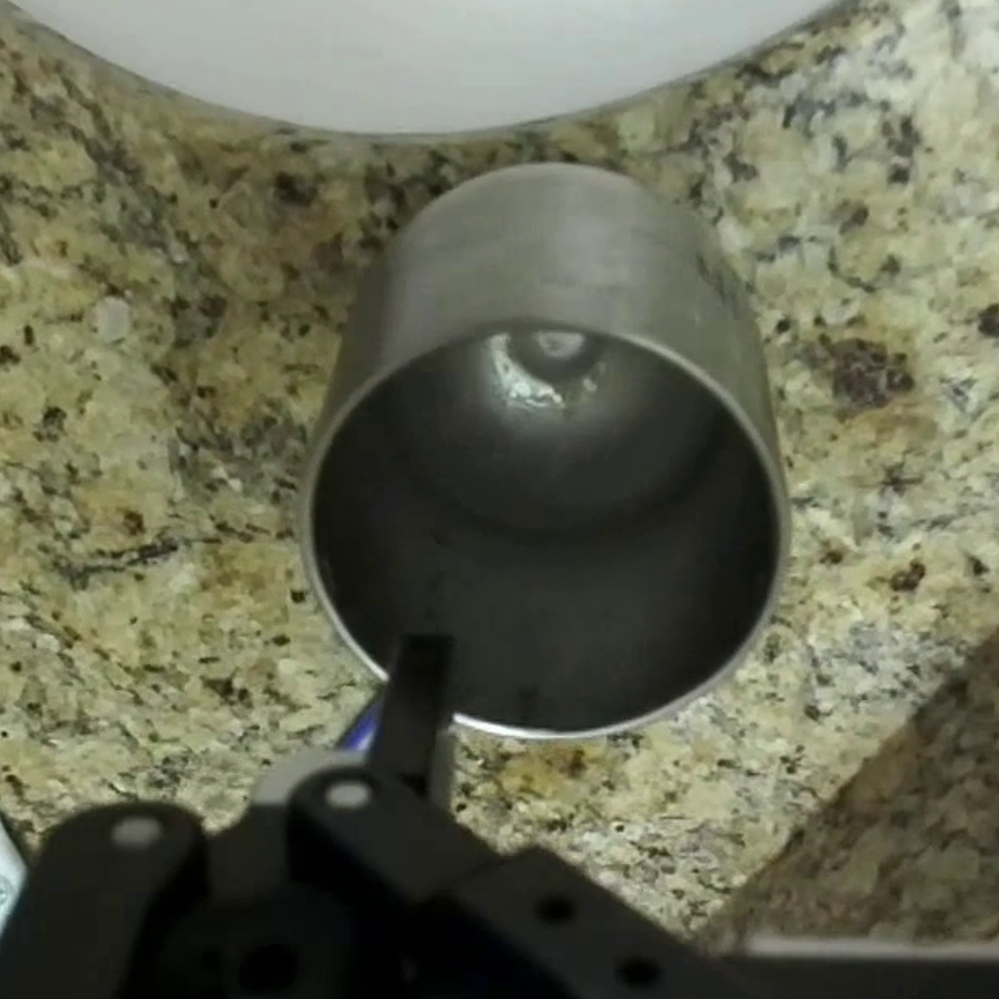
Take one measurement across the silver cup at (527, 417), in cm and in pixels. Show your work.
Physical span ≈ 10.6 cm
Endpoints: (488, 175), (579, 735)
Span in pixels = √((579 - 488)² + (735 - 175)²) = 567 px
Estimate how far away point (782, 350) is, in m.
0.29
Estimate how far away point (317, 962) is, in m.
0.12
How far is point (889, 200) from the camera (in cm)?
27.1
